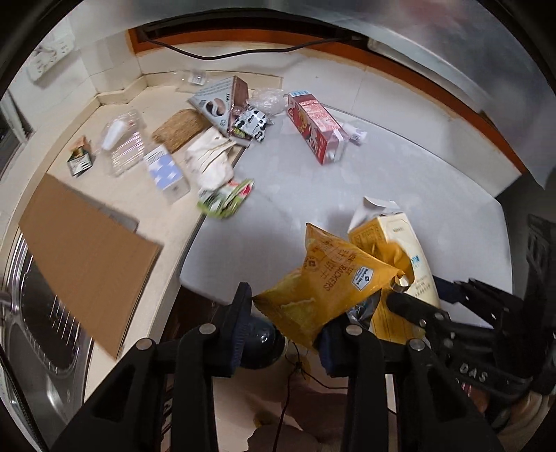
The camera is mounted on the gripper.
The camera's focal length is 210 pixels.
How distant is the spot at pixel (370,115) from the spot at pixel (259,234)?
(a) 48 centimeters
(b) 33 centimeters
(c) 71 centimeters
b
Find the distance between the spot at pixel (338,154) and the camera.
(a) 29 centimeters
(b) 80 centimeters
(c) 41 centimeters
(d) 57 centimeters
a
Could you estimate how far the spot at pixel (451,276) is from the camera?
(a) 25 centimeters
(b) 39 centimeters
a
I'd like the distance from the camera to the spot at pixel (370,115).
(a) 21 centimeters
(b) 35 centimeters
b
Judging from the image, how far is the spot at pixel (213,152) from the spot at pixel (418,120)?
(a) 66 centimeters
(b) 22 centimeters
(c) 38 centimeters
c
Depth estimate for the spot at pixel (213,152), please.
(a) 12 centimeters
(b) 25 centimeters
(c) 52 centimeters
b
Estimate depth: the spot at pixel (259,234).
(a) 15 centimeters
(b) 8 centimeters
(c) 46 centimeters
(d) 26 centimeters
d
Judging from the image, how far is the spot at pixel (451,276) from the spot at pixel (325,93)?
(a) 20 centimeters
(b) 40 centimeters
b
